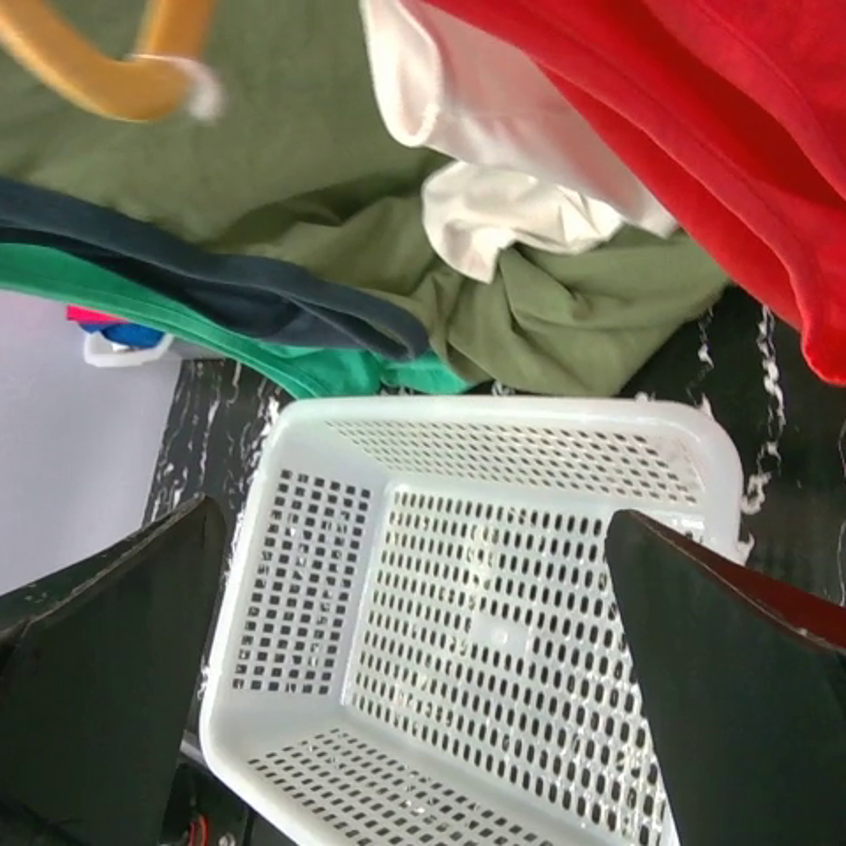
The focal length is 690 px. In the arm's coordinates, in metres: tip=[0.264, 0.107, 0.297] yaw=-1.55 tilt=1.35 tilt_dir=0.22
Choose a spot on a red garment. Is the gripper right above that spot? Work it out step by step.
Red garment: pixel (799, 131)
Where the gripper would land: (796, 631)
Offset right in the image ≈ 0.082 m
Offset up in the image ≈ 0.111 m
Image right, in the arm's axes = (cos(yaw), sin(yaw)) = (cos(-1.55), sin(-1.55)) = (0.021, -1.000)
Image up, in the arm's axes = (-sin(yaw), cos(yaw)) = (1.000, 0.021)
Move = offset right × image right + offset up × image up = 0.082 × (0.021, -1.000) + 0.111 × (1.000, 0.021) = (0.113, -0.080) m
Target = tip + move = (0.264, 0.107) + (0.113, -0.080) = (0.377, 0.027) m
Distance to move = √(0.113² + (-0.080)²) = 0.138 m
Lined up (within 0.02 m)? 0.138 ≥ 0.02, so no
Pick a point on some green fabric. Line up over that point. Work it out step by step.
Green fabric: pixel (300, 177)
Where the gripper would land: (796, 631)
Offset right in the image ≈ -0.099 m
Offset up in the image ≈ 0.186 m
Image right, in the arm's axes = (cos(yaw), sin(yaw)) = (cos(-1.55), sin(-1.55)) = (0.021, -1.000)
Image up, in the arm's axes = (-sin(yaw), cos(yaw)) = (1.000, 0.021)
Move = offset right × image right + offset up × image up = -0.099 × (0.021, -1.000) + 0.186 × (1.000, 0.021) = (0.184, 0.103) m
Target = tip + move = (0.264, 0.107) + (0.184, 0.103) = (0.448, 0.210) m
Distance to move = √(0.184² + 0.103²) = 0.211 m
Already lined up (within 0.02 m)? 0.211 ≥ 0.02, so no
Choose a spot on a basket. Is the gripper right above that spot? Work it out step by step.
Basket: pixel (422, 682)
Where the gripper would land: (796, 631)
Offset right in the image ≈ -0.250 m
Offset up in the image ≈ -0.012 m
Image right, in the arm's axes = (cos(yaw), sin(yaw)) = (cos(-1.55), sin(-1.55)) = (0.021, -1.000)
Image up, in the arm's axes = (-sin(yaw), cos(yaw)) = (1.000, 0.021)
Move = offset right × image right + offset up × image up = -0.250 × (0.021, -1.000) + (-0.012) × (1.000, 0.021) = (-0.017, 0.250) m
Target = tip + move = (0.264, 0.107) + (-0.017, 0.250) = (0.247, 0.357) m
Distance to move = √((-0.017)² + 0.250²) = 0.251 m
Lined up (within 0.02 m)? 0.251 ≥ 0.02, so no
